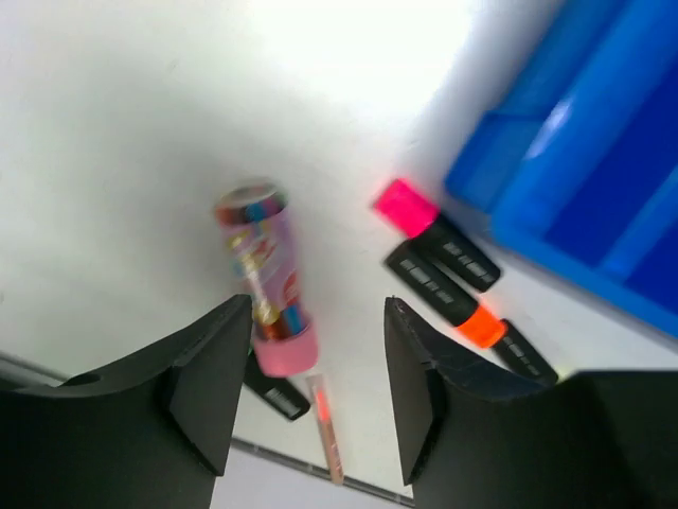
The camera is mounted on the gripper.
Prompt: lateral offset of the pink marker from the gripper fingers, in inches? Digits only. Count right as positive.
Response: 2.1

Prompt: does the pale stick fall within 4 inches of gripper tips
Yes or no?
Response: no

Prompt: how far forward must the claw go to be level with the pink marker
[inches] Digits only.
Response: 4.2

